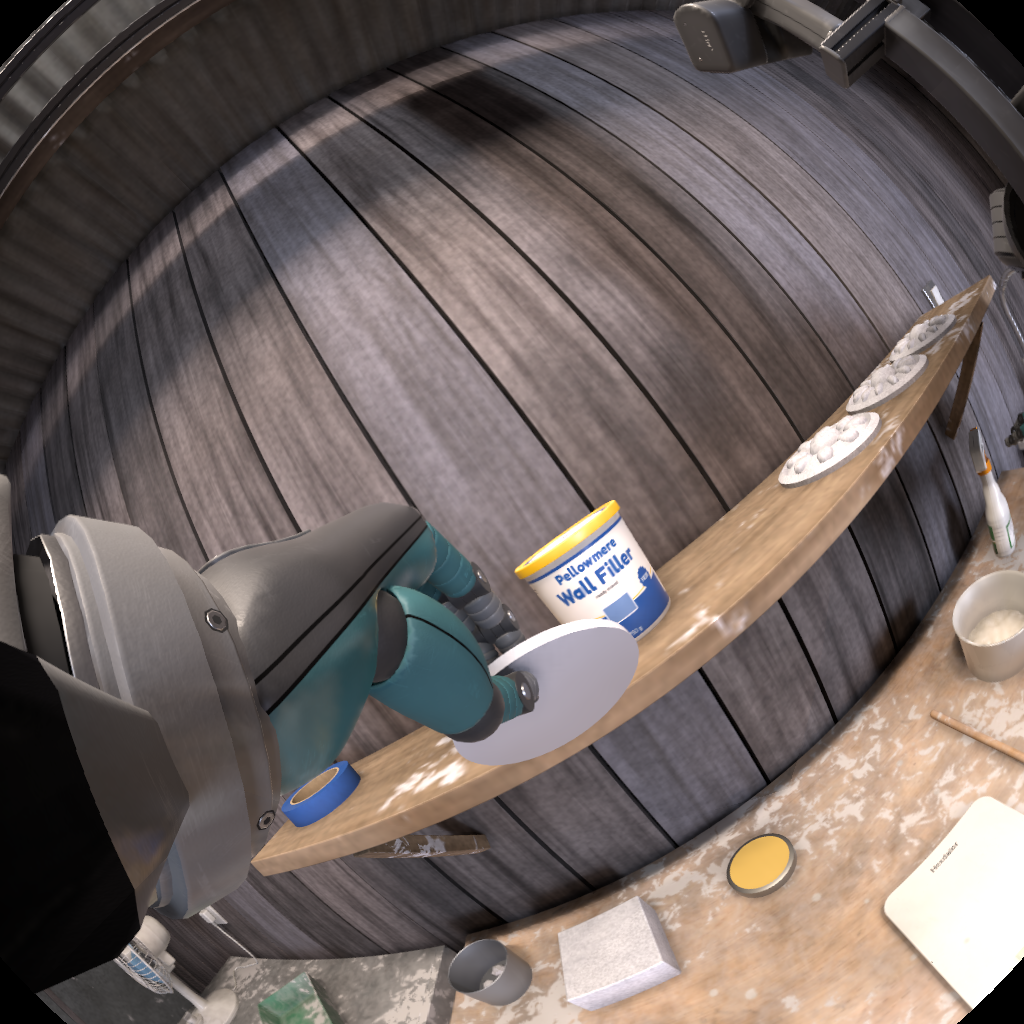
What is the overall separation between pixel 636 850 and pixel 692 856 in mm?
91

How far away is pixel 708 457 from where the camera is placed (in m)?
0.49

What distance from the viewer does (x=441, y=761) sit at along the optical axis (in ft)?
1.10

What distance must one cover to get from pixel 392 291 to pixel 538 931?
1.03 meters

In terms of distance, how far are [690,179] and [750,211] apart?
0.399 ft

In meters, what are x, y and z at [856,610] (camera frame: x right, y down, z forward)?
(0.537, 0.154, 0.466)

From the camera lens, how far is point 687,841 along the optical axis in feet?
1.51

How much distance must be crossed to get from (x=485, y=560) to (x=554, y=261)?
43.1cm

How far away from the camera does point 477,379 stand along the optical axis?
508 millimetres

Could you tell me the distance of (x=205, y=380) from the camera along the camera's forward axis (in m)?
0.53

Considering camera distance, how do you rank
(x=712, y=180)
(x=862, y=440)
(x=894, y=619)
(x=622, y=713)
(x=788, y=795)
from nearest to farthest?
(x=622, y=713) < (x=862, y=440) < (x=788, y=795) < (x=894, y=619) < (x=712, y=180)

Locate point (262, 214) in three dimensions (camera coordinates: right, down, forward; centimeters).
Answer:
(-49.1, -58.6, 54.7)

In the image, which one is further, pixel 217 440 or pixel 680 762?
pixel 217 440

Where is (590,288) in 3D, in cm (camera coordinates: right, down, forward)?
(11.0, -31.3, 50.7)

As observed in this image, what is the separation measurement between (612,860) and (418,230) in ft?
3.41

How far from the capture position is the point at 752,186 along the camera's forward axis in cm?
51.0

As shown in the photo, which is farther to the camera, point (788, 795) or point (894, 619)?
point (894, 619)

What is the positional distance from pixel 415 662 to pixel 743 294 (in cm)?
66.9

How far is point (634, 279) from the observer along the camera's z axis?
0.51 meters

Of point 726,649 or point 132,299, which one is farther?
point 132,299

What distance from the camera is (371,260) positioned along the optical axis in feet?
1.72

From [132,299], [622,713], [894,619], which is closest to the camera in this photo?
[622,713]

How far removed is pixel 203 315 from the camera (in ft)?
1.81
